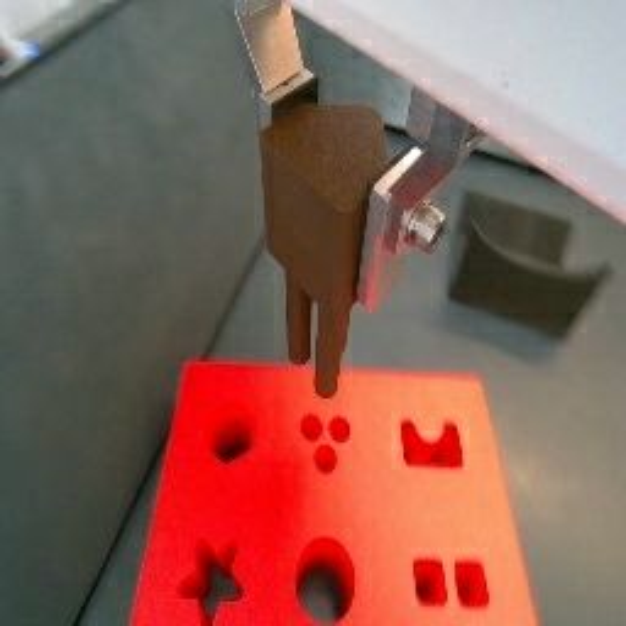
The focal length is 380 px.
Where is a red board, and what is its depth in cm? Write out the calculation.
Pixel: (392, 482)
Edges: (160, 493), (504, 493)
Size in pixels = 504 − 160 = 344 px
Actual size ≈ 22.7 cm
Depth = focal length × actual size / size in pixels = 380 × 22.7 / 344 = 25.1 cm
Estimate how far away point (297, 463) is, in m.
0.259
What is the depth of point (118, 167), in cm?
31.8
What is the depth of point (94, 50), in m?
0.320
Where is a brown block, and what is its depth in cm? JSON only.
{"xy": [321, 165], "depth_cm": 11.4}
